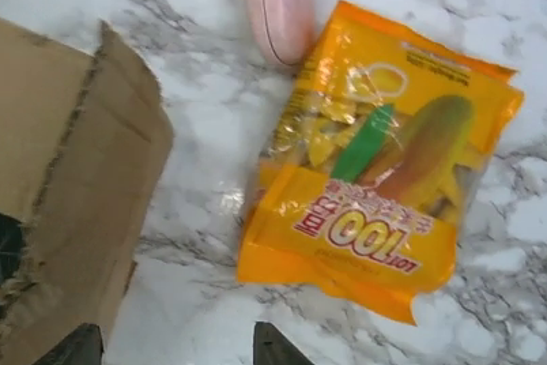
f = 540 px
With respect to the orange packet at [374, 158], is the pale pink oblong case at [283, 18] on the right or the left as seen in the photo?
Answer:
Left
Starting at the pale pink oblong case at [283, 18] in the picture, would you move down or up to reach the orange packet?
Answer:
Down
